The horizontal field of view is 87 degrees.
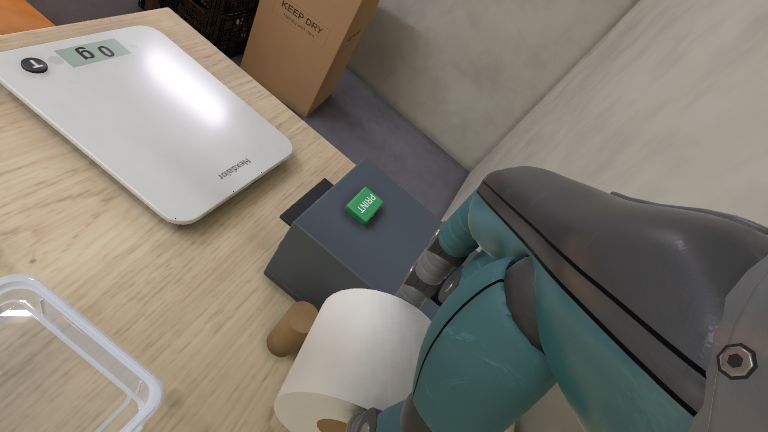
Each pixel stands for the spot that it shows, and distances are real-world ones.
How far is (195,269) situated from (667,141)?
0.622m

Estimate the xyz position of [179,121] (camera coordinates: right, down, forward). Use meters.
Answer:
(-0.200, -0.092, 0.395)

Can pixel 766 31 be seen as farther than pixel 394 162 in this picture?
No

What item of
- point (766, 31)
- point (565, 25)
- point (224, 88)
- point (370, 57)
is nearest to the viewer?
point (224, 88)

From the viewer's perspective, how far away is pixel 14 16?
3.052 feet

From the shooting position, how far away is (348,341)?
0.173 m

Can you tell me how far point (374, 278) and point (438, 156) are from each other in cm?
199.5

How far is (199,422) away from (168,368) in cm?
4.4

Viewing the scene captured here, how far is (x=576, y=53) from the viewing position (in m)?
1.782

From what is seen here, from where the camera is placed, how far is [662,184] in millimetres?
501

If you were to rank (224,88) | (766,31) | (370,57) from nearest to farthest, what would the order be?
(224,88) < (766,31) < (370,57)

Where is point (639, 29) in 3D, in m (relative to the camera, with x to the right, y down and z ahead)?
(0.778, -0.568, 1.230)

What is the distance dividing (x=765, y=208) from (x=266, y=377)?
43.4 cm

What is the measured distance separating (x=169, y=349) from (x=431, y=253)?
22.6 centimetres

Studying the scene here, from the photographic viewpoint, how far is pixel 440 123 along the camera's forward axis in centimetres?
223.5

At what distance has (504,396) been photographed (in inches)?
3.42

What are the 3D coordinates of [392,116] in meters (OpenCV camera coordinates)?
(0.047, -0.554, 2.248)

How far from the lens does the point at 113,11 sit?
165.6 cm

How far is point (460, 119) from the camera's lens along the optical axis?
85.54 inches

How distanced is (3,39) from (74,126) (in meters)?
0.131

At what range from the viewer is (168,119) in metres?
0.389

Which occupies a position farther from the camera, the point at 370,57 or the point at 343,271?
the point at 370,57

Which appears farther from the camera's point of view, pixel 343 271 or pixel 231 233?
pixel 231 233
